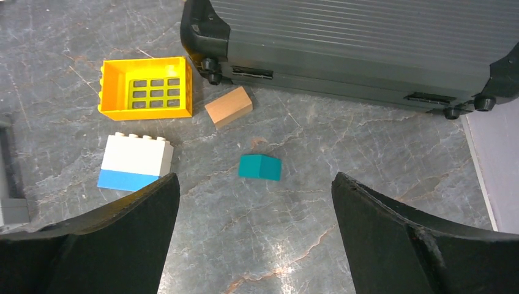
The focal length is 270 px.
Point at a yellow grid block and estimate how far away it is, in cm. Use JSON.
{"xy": [146, 85], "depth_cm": 33.2}
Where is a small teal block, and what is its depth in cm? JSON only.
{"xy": [260, 166], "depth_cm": 29.3}
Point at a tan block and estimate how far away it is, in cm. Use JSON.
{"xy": [231, 106], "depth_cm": 30.4}
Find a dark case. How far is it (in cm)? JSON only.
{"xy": [420, 55], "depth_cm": 23.8}
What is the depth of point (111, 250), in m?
0.079
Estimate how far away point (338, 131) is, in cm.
32.4
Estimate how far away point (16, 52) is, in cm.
34.3
